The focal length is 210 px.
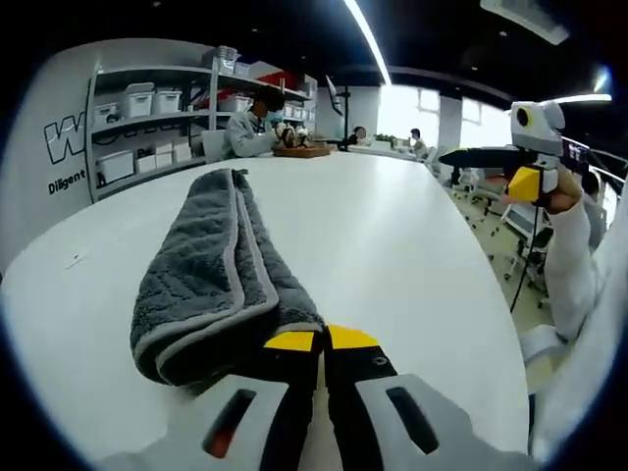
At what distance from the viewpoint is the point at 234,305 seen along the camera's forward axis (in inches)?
4.28

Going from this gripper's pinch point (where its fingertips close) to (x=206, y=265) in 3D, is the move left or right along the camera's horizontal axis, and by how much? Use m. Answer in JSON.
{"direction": "left", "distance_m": 0.077}

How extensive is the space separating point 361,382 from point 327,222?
0.882 feet

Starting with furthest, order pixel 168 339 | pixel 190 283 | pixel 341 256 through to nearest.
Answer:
pixel 341 256
pixel 190 283
pixel 168 339

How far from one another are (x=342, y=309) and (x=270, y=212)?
0.238 meters

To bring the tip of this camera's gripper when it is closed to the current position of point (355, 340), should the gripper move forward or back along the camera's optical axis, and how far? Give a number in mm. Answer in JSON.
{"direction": "back", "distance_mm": 36}

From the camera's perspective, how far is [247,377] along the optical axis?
2.46 inches

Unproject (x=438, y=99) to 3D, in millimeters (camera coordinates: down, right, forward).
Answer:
(-3813, 3364, 4170)

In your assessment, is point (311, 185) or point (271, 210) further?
point (311, 185)

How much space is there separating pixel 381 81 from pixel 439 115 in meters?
1.885

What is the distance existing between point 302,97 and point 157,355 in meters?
4.683

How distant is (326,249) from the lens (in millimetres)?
246

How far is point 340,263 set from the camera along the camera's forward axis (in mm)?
221

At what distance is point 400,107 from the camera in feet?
15.582

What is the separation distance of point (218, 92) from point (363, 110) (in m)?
4.296

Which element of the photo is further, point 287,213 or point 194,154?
point 194,154

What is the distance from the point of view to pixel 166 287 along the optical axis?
0.112 meters

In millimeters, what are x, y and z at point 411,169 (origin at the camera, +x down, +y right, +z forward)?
(-377, 530, 1052)

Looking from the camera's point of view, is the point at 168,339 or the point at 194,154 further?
the point at 194,154

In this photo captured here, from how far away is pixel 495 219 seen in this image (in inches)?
112.04

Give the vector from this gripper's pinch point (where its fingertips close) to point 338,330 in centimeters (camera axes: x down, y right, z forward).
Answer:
(-0.2, 1.3, -2.5)

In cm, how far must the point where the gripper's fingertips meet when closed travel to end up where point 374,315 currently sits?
5.9

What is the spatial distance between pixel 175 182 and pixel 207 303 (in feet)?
2.500

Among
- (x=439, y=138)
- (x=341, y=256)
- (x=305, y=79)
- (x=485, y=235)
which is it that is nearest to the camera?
(x=341, y=256)

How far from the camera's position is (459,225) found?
0.337 meters

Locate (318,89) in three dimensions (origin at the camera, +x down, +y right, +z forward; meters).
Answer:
(-4.237, 0.015, 4.970)

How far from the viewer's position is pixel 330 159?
3.718 feet
